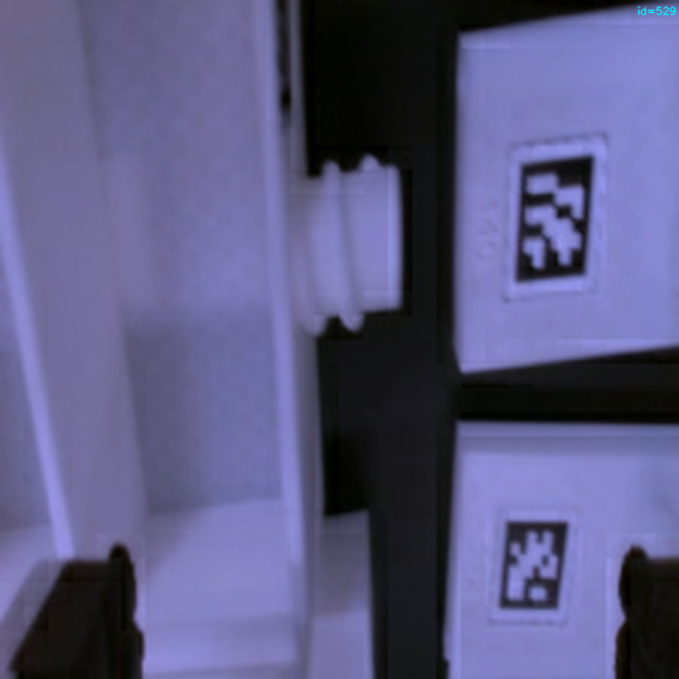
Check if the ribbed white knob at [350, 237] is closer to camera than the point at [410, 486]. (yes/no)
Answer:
Yes
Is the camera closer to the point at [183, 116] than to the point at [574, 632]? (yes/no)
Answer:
Yes
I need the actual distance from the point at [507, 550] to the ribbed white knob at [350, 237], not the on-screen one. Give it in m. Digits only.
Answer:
0.087
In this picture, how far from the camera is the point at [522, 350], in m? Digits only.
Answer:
0.141
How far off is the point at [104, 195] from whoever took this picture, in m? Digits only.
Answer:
0.141
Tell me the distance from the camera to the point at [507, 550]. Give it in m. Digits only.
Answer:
0.157
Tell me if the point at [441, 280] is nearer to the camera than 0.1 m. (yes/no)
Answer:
No
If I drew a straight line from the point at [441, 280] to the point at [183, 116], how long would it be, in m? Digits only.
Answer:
0.083
